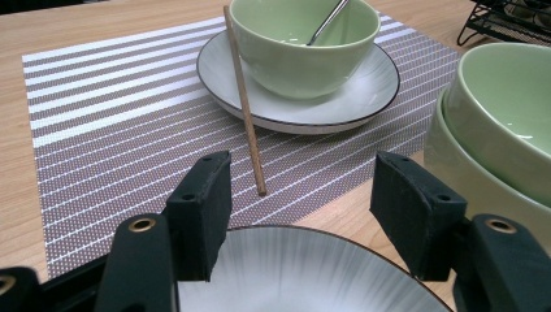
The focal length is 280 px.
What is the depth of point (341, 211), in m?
0.190
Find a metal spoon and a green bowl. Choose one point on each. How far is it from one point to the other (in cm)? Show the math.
Metal spoon: at (329, 17), depth ≈ 25.6 cm
Green bowl: at (300, 70), depth ≈ 20.5 cm
Difference across the image ≈ 7.1 cm
Depth difference = 25.6 − 20.5 = 5.1 cm
Total distance = √(difference across the image² + depth difference²) = √(7.1² + 5.1²) = 8.7 cm
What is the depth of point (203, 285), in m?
0.135
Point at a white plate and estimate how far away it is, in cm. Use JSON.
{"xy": [329, 113], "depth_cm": 24.7}
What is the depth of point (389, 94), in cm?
23.7
